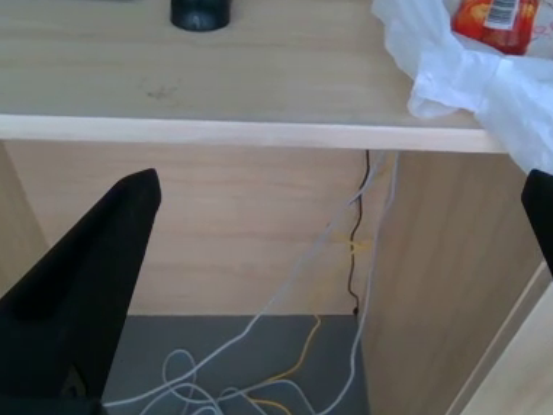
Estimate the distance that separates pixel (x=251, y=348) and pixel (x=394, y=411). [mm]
417 millimeters

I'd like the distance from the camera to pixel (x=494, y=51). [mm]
302 millimeters

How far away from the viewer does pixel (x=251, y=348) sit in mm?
1229 millimeters

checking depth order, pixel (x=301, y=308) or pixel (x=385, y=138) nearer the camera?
pixel (x=385, y=138)

